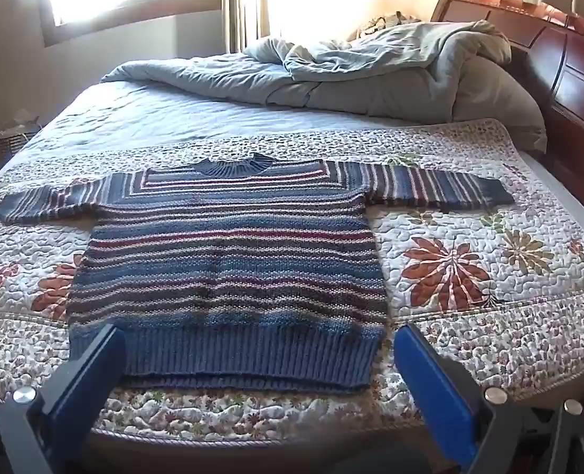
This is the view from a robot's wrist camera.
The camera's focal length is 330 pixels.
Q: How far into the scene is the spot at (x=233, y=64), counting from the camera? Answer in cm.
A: 128.4
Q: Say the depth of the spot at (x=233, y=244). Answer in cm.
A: 51.9
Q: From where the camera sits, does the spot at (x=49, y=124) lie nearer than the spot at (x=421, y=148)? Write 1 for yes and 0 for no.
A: 0
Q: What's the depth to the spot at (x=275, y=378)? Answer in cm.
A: 36.7
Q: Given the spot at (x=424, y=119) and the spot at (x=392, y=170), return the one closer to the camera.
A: spot at (x=392, y=170)
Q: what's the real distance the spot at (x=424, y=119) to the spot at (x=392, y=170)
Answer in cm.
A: 36.4
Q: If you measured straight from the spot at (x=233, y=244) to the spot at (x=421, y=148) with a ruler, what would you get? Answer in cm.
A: 59.5
